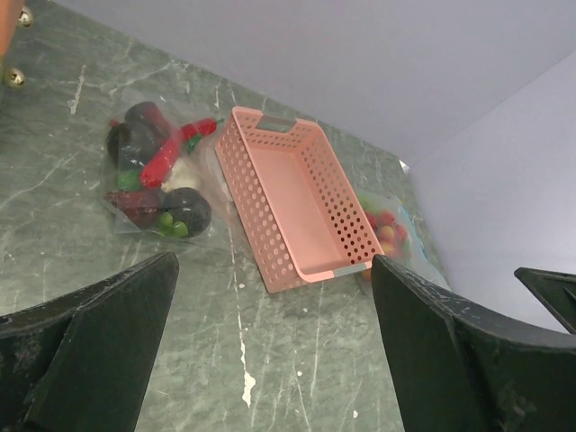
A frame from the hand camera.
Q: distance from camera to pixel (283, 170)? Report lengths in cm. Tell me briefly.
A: Pixel (283, 170) sits 68.0 cm from the camera.
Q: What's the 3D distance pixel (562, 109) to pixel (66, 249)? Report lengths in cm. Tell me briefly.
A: Pixel (562, 109) and pixel (66, 249) sit about 97.9 cm from each other.
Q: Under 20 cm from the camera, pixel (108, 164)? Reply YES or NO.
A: NO
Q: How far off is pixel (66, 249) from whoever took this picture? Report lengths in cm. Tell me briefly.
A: From the lens, pixel (66, 249) is about 37.9 cm away.
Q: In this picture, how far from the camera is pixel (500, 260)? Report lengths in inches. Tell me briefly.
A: The distance from the camera to pixel (500, 260) is 32.3 in.
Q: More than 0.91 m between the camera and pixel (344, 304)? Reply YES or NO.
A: NO
